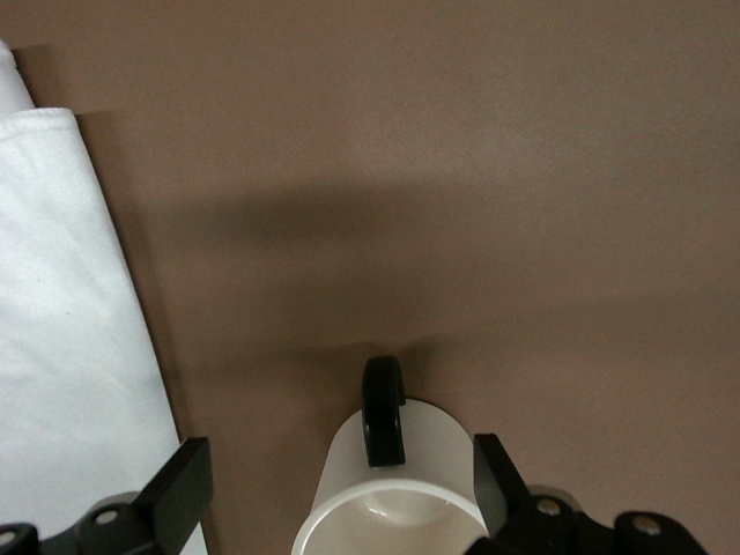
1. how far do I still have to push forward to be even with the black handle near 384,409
Approx. 2.9 centimeters.
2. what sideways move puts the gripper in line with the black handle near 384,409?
1.6 centimeters right or so.
